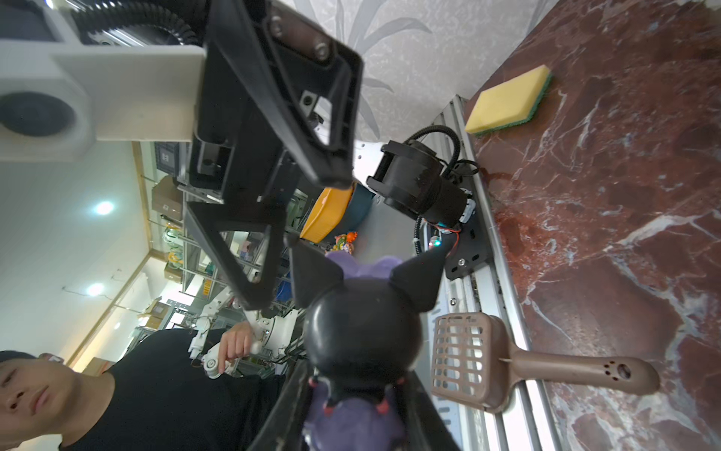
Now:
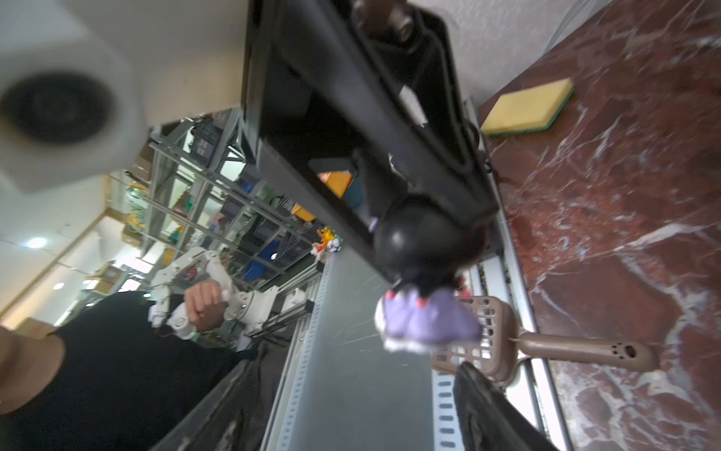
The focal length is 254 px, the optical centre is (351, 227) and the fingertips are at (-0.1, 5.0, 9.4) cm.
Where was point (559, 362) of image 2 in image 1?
[554, 384]
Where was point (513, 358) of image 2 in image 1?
[507, 380]
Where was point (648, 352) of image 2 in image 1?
[645, 371]
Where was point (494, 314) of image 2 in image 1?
[482, 333]
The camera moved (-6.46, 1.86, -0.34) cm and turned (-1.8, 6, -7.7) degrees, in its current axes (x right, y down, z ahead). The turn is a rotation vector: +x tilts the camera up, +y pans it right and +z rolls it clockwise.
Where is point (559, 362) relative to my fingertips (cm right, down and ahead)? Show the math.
Match in image 1: (554, 384)
Lens distortion: small
Without the rotation = (554, 384) rotated by (1.8, -6, 7.7) degrees = (491, 385)
Parallax in x = 491 - 559 = -68 px
Pixels from centre = 491 - 351 = 140 px
Depth = (focal length × move right - pixels from centre × move ahead) / parallax = (254 × (-6.46) - 140 × (-0.34)) / (-68) = (-1640.84 - (-47.6)) / (-68) = -1593.24 / (-68) = 23.4 cm
Right of the camera ≈ 19.2 cm
Down from the camera ≈ 11.7 cm
Offset = (right, down, depth) - fingertips = (19.2, 11.7, 23.4) - (-0.1, 5.0, 9.4) = (19.3, 6.7, 14.0) cm
Between the fingers? no
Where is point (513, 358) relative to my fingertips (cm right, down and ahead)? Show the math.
Match in image 1: (507, 380)
Lens distortion: small
Without the rotation = (507, 380) rotated by (1.8, -6, 7.7) degrees = (451, 378)
Parallax in x = 451 - 513 = -62 px
Pixels from centre = 451 - 351 = 100 px
Depth = (focal length × move right - pixels from centre × move ahead) / parallax = (254 × (-6.46) - 100 × (-0.34)) / (-62) = (-1640.84 - (-34)) / (-62) = -1606.84 / (-62) = 25.9 cm
Right of the camera ≈ 16.6 cm
Down from the camera ≈ 12.6 cm
Offset = (right, down, depth) - fingertips = (16.6, 12.6, 25.9) - (-0.1, 5.0, 9.4) = (16.7, 7.6, 16.5) cm
Between the fingers? no
